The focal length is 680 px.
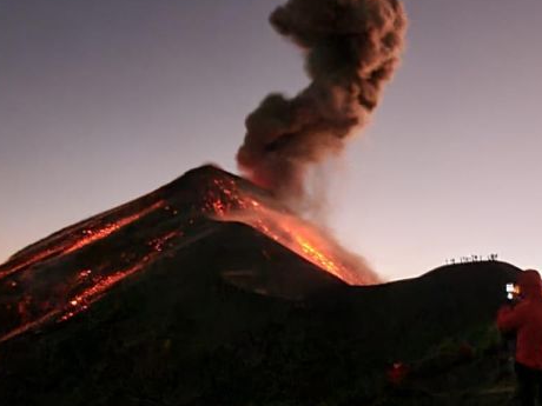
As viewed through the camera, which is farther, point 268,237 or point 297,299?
point 268,237

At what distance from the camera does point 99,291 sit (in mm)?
24504

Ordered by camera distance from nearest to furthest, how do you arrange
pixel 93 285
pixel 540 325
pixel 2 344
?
pixel 540 325, pixel 2 344, pixel 93 285

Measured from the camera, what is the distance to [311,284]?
80.5 ft

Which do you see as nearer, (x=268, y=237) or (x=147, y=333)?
(x=147, y=333)

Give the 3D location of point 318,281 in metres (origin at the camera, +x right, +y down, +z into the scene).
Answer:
(1.76, 2.90, 24.73)

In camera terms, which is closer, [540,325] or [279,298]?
[540,325]

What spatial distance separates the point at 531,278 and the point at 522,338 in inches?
31.0

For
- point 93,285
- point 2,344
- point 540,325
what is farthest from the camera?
point 93,285

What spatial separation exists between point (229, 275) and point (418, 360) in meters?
8.50

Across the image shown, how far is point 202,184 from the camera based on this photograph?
3519 cm

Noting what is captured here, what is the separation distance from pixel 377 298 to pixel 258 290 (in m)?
4.12

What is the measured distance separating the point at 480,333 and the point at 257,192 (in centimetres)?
2231

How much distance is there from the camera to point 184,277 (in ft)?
79.6

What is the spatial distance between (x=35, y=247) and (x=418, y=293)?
20760mm

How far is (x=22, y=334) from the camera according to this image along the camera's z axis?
2174 cm

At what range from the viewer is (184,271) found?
2462 centimetres

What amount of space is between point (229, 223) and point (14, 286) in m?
8.64

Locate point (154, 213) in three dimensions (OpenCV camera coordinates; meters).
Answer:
(-5.46, 0.51, 32.35)

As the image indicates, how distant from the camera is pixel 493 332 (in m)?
17.9

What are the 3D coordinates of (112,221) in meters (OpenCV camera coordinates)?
(-7.63, 0.92, 33.19)

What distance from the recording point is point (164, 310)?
22.6 metres

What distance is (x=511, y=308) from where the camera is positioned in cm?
884
